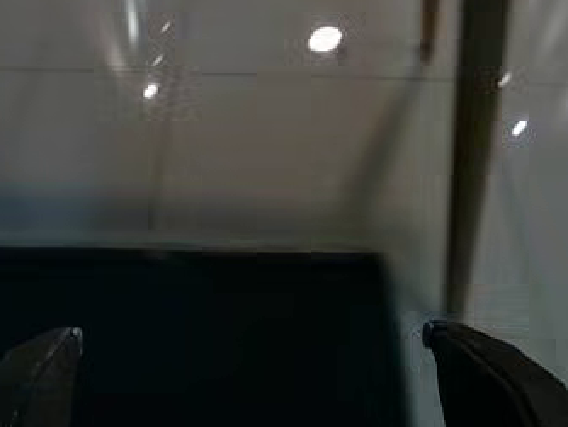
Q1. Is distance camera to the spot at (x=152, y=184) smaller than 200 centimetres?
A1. yes

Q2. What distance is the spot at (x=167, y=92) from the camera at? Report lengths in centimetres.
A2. 123.8 centimetres

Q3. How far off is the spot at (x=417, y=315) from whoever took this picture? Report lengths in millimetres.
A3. 931 millimetres

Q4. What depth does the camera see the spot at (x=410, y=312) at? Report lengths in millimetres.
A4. 932 millimetres

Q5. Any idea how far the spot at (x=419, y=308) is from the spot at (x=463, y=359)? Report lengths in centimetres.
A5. 86.1 centimetres

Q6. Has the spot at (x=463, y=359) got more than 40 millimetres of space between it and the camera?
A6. yes

